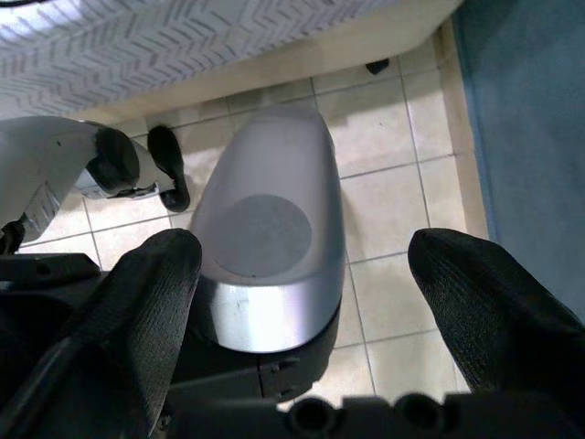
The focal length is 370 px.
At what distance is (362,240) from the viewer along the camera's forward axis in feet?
2.453

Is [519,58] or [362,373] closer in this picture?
[519,58]

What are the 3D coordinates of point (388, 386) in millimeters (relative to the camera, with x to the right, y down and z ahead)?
(202, 361, 785)

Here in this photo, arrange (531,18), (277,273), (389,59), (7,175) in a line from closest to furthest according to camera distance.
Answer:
(277,273) < (7,175) < (531,18) < (389,59)

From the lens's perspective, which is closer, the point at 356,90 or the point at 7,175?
the point at 7,175

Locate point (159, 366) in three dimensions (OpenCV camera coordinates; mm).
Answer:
(-27, 30, 74)

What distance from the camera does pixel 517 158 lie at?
0.590 metres

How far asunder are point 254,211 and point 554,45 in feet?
1.612

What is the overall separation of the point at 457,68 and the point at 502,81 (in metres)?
0.113

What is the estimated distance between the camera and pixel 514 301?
0.065 meters

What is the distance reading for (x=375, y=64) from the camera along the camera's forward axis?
69.2cm

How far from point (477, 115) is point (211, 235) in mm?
658

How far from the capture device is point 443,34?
0.672 metres

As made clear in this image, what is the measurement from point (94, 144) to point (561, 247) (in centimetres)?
62.2

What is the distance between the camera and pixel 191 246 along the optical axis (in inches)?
3.87

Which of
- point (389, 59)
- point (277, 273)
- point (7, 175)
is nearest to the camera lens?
point (277, 273)

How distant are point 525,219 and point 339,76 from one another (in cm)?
41.2

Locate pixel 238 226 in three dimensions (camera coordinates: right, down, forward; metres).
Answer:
(-0.025, 0.005, 0.171)

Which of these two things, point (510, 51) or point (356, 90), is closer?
point (510, 51)

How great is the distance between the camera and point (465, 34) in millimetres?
647

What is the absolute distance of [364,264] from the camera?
74.5cm

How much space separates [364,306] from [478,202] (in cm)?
30.3

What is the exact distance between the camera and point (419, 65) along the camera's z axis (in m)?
0.693
